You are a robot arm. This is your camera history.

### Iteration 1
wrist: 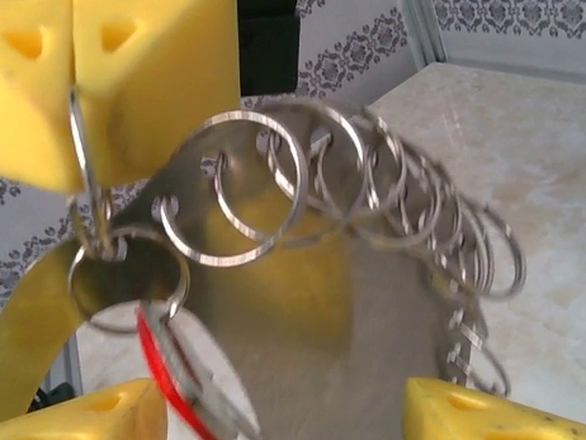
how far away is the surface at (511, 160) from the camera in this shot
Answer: The surface at (511, 160) has a depth from the camera of 568 millimetres.

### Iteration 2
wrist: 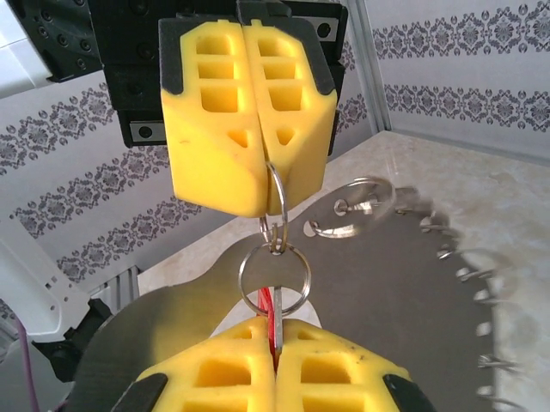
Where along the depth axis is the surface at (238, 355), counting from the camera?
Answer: From the viewpoint of this photo, the surface at (238, 355) is 72 millimetres away.
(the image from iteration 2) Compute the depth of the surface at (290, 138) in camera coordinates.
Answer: The distance from the camera to the surface at (290, 138) is 91 millimetres.

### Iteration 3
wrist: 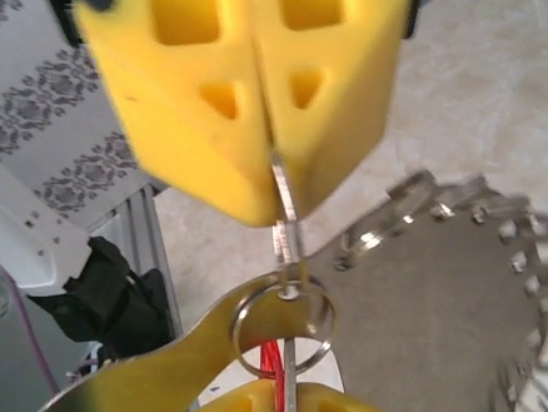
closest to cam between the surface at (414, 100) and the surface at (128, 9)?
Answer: Comparing the surface at (414, 100) and the surface at (128, 9), the smaller distance from the camera belongs to the surface at (128, 9).
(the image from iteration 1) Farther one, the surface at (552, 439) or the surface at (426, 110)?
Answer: Of the pair the surface at (552, 439) and the surface at (426, 110), the one farther out is the surface at (426, 110).
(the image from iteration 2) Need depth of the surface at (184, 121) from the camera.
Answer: The z-distance from the camera to the surface at (184, 121) is 87 millimetres.
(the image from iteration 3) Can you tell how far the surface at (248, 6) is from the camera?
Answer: In camera coordinates, the surface at (248, 6) has a depth of 74 millimetres.
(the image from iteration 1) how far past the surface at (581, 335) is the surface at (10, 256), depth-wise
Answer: Seen from the camera, the surface at (10, 256) lies further off than the surface at (581, 335) by about 335 millimetres.
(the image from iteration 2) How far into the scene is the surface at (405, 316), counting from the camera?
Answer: From where the picture was taken, the surface at (405, 316) is about 422 millimetres away.
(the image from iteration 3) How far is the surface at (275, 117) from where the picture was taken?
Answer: The photo places the surface at (275, 117) at a depth of 69 millimetres.
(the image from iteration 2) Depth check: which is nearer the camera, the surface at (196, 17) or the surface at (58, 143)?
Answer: Of the surface at (196, 17) and the surface at (58, 143), the one in front from the camera's view is the surface at (196, 17).
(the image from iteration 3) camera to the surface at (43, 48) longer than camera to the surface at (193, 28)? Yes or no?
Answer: Yes.
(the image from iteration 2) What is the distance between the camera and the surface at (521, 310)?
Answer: The camera depth at the surface at (521, 310) is 377 millimetres.
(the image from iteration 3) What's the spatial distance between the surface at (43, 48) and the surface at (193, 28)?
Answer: The surface at (43, 48) and the surface at (193, 28) sit about 683 millimetres from each other.
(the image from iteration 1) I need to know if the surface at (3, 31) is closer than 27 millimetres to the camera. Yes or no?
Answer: No.
